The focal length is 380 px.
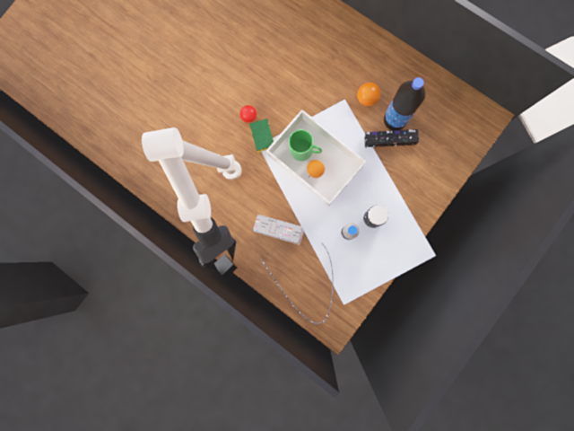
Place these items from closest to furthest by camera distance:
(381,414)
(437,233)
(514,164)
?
(514,164), (437,233), (381,414)

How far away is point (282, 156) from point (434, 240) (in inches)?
36.59

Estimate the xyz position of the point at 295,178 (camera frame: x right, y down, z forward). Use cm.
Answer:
(3.2, -13.9, 142.4)

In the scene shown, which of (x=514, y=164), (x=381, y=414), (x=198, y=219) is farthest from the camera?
(x=381, y=414)

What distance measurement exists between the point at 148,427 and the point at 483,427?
1831 mm

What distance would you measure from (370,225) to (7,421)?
2.376m

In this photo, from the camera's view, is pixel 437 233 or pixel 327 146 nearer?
pixel 327 146

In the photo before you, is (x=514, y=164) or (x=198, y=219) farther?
(x=514, y=164)

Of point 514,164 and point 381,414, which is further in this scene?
point 381,414

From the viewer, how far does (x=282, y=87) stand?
1.481 m

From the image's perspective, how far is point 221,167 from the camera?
1.228 metres

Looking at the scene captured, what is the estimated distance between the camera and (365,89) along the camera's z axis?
1383 mm

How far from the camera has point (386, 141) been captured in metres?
1.391

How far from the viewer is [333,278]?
1389 millimetres

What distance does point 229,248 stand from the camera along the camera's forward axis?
1.016m

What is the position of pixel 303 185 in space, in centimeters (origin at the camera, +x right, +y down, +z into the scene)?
(6.2, -11.3, 142.9)

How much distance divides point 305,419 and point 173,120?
1.696 meters

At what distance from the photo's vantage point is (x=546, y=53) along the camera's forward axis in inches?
43.80

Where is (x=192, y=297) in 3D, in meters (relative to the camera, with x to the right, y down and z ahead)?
(-0.546, 0.474, 2.199)

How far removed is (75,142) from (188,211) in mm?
964

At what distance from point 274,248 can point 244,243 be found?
0.116 m

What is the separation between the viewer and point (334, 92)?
57.71 inches

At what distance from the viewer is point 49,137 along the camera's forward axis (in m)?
1.573
